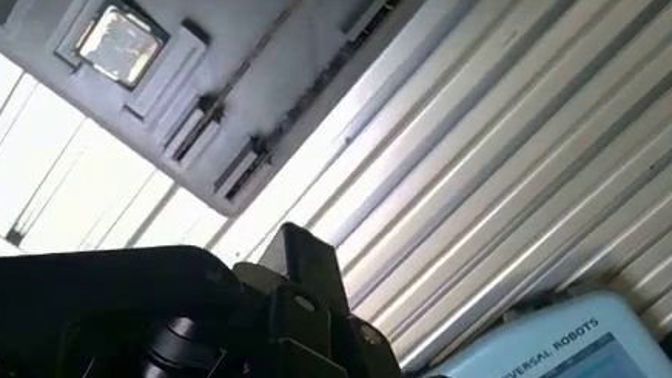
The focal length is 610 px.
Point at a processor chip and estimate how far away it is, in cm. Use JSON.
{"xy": [120, 43], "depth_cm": 31.2}
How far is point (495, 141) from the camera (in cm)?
35.8
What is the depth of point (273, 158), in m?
0.353
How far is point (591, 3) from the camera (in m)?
0.323
